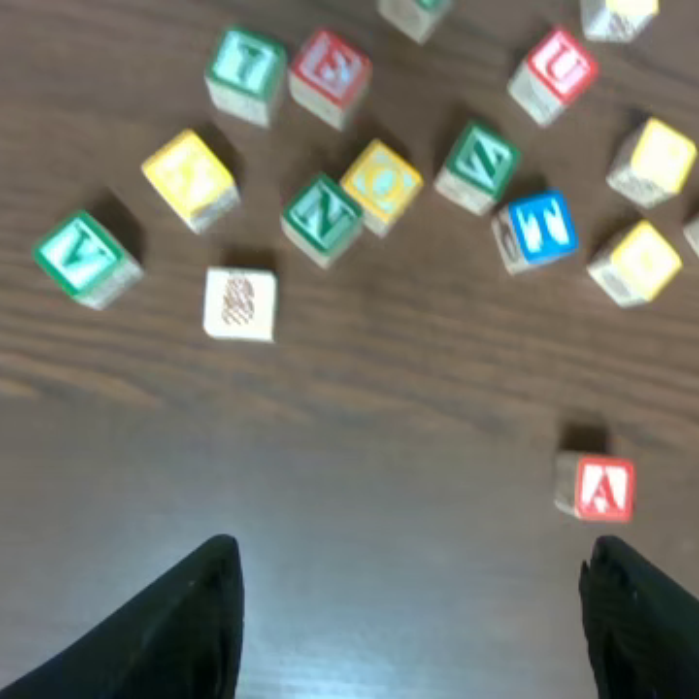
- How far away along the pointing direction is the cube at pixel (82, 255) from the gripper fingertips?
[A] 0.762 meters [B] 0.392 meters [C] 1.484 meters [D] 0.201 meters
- D
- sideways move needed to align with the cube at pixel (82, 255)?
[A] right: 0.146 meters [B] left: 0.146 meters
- B
